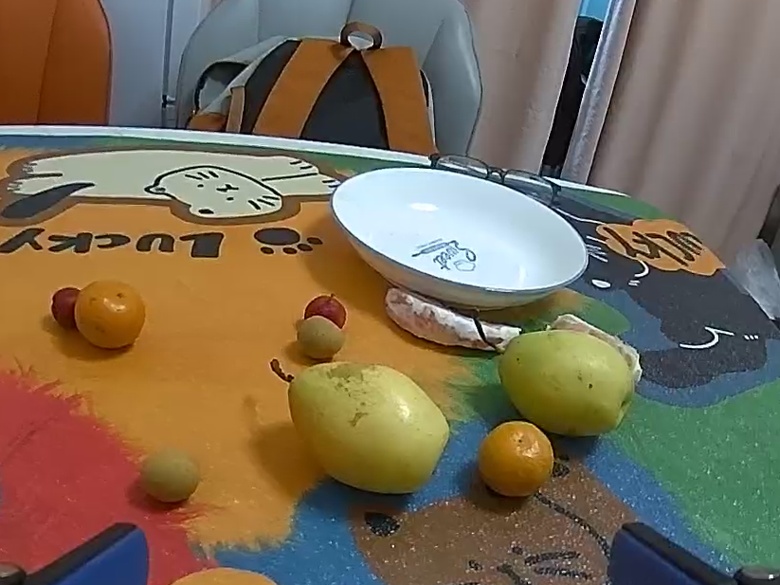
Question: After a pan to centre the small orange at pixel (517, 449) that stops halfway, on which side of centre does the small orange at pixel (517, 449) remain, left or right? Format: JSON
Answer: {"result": "right"}

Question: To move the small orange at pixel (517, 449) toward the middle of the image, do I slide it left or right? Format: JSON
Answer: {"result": "left"}

